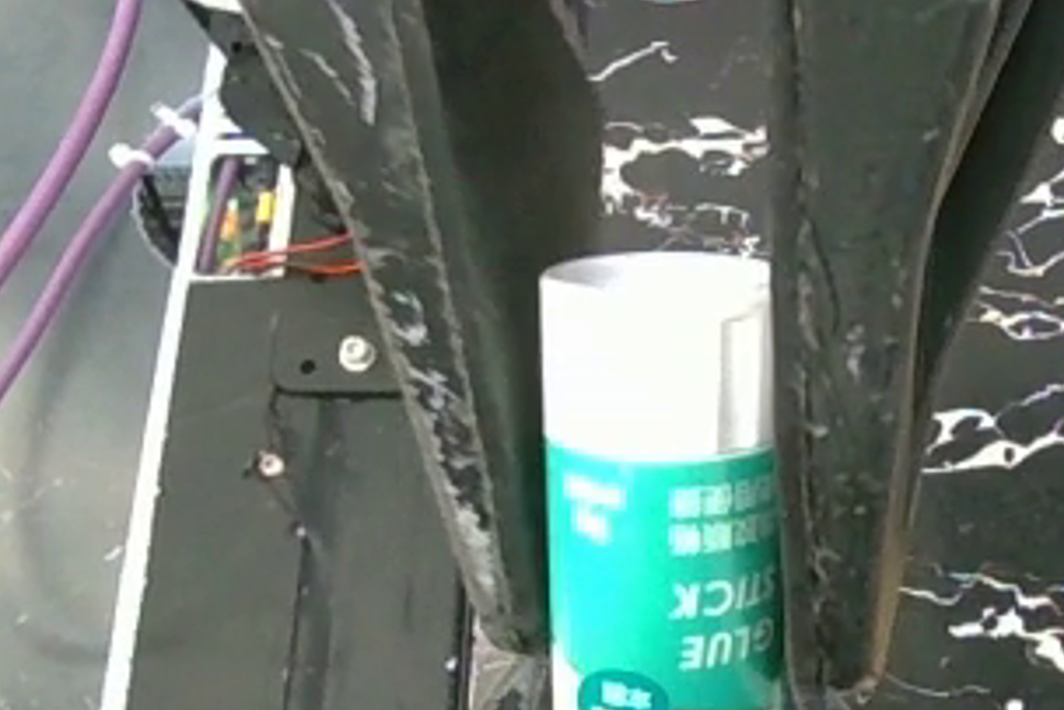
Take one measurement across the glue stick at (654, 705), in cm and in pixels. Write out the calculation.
Real size: about 1.8 cm
Opposite edges: (554, 709), (778, 702)
Size in the image = sqrt((778 - 554)^2 + (709 - 702)^2) = 224 px
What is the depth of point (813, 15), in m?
0.082
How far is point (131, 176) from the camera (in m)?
0.571
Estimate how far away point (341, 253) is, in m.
0.554
